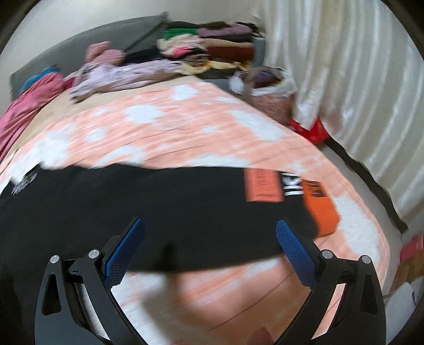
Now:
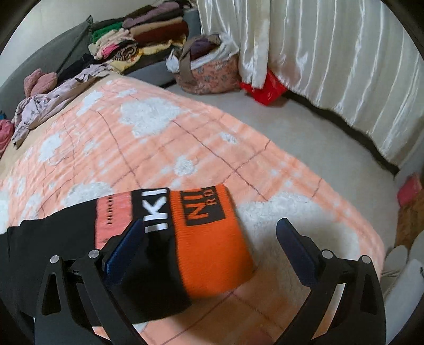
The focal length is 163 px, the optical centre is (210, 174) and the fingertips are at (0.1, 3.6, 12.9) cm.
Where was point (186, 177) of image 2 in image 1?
[302, 173]
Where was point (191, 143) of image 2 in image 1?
[299, 156]
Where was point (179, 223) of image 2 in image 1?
[307, 193]
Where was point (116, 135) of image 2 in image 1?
[240, 131]
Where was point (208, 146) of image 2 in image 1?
[308, 161]
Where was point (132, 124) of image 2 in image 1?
[250, 128]
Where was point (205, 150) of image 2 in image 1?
[307, 162]
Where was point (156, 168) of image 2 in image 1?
[283, 163]
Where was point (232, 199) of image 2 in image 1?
[326, 190]
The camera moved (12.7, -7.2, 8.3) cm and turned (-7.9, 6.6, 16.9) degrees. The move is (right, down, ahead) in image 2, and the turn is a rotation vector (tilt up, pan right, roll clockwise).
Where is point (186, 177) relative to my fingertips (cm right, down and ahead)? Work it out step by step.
Same point in image 1: (302, 173)
Lens distortion: too large to triangulate
Depth: about 15.0 cm
Right of the camera = (x - centre x) * depth / focal length = (186 - 210) * 15.0 / 163 = -2.2 cm
Down from the camera = (y - centre y) * depth / focal length = (177 - 174) * 15.0 / 163 = 0.3 cm
From the fingertips = (right, down, depth) - fingertips = (-2.2, 0.3, 15.0) - (0.1, 3.6, 12.9) = (-2.3, -3.3, 2.1) cm
Between the fingers? no
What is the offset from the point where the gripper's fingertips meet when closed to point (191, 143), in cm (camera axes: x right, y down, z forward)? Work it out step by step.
Same point in image 1: (299, 156)
Lens distortion: too large to triangulate
Depth: about 17.4 cm
Right of the camera = (x - centre x) * depth / focal length = (191 - 210) * 17.4 / 163 = -2.0 cm
Down from the camera = (y - centre y) * depth / focal length = (143 - 174) * 17.4 / 163 = -3.3 cm
From the fingertips = (right, down, depth) - fingertips = (-2.0, -3.3, 17.4) - (0.1, 3.6, 12.9) = (-2.1, -6.9, 4.5) cm
Between the fingers? no
